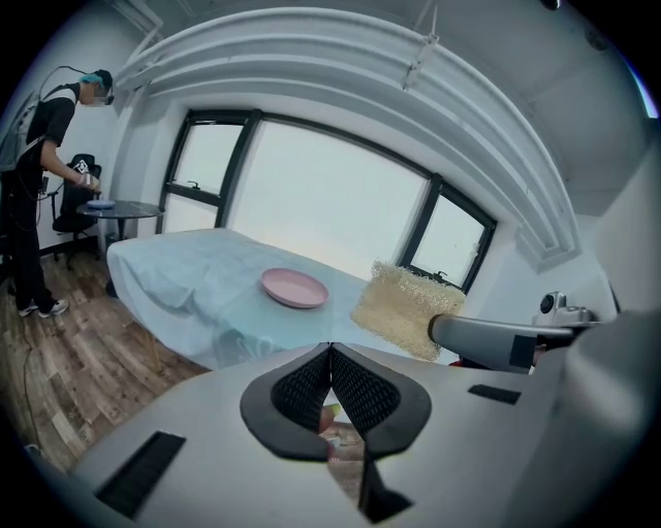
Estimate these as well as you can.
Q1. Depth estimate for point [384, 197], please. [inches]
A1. Approximately 48.7 in.

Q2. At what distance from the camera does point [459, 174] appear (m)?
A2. That's 0.938 m.

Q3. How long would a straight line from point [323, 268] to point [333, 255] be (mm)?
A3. About 428 mm, straight-line.

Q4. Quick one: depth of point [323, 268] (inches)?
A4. 37.7 in or so.

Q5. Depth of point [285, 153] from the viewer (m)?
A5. Roughly 1.154 m.

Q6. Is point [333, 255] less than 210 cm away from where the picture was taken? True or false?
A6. true

